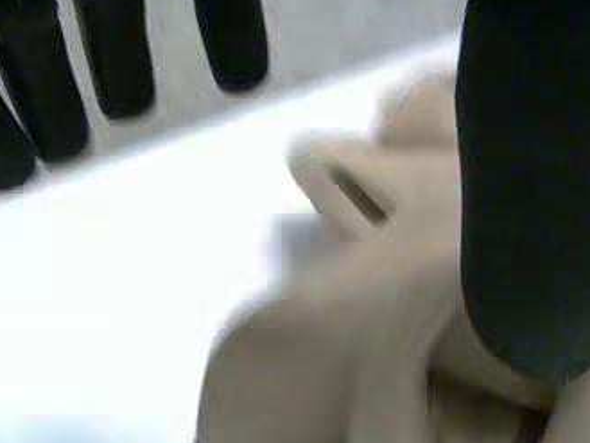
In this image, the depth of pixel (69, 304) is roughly 39.4 cm.
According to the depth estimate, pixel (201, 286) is 39.6 cm from the camera.
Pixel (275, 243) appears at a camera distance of 44.0 cm.
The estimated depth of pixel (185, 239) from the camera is 46.2 cm.
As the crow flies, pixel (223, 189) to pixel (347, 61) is 38.0 cm.
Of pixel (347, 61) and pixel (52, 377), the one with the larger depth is pixel (347, 61).
